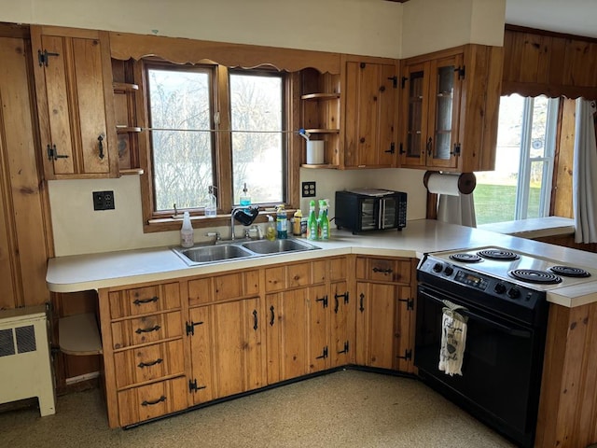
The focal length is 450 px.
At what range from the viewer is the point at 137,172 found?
263cm

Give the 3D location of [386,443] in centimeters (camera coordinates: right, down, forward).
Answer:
(45, 111, 229)

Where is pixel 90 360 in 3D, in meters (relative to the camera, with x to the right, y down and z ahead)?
(-1.30, 0.85, 2.83)

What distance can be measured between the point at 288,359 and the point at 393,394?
665 mm

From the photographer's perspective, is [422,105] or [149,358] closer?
[149,358]

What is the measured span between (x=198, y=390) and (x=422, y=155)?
2086mm

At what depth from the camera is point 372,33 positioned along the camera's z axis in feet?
10.3

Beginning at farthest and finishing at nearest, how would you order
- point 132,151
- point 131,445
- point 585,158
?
point 585,158
point 132,151
point 131,445

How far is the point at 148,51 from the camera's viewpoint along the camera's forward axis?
8.26 feet

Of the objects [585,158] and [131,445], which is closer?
[131,445]

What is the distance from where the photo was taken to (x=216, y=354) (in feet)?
8.38

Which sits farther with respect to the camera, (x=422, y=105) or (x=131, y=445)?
(x=422, y=105)

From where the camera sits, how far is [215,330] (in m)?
2.53

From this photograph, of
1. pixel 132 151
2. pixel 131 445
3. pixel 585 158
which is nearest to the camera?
pixel 131 445

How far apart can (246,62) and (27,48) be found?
118cm

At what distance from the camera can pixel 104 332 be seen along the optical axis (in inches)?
89.0

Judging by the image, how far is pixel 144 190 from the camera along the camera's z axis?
111 inches

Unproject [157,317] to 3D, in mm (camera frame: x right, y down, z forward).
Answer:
(-739, 491, 2375)

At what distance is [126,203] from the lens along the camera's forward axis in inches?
109

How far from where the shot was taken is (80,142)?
2410 mm

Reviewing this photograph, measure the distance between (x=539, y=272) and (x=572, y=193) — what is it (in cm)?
267

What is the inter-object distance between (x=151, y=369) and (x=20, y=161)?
135cm

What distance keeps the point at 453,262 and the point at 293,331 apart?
103 cm
